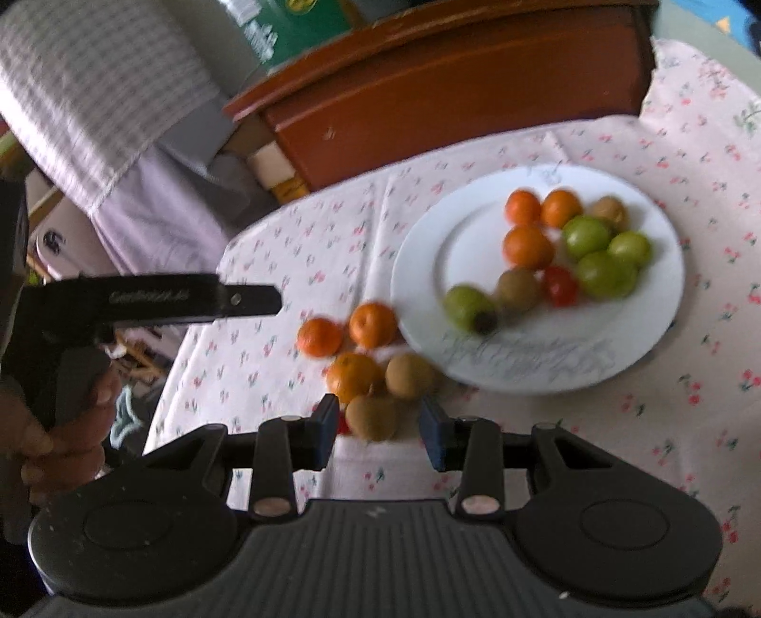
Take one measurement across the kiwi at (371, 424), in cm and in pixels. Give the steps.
True span ≈ 2.5 cm
Endpoints: (371, 396), (371, 441)
Span in the image = 441 - 396 = 45 px
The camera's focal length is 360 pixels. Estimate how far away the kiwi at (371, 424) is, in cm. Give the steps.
Depth = focal length × true span / span in the image = 360 × 2.5 / 45 = 20.0 cm
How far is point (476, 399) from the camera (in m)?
0.19
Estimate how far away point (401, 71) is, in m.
0.29
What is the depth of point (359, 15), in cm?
25.6
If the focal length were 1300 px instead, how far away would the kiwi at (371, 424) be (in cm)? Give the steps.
Depth = focal length × true span / span in the image = 1300 × 2.5 / 45 = 72.2 cm
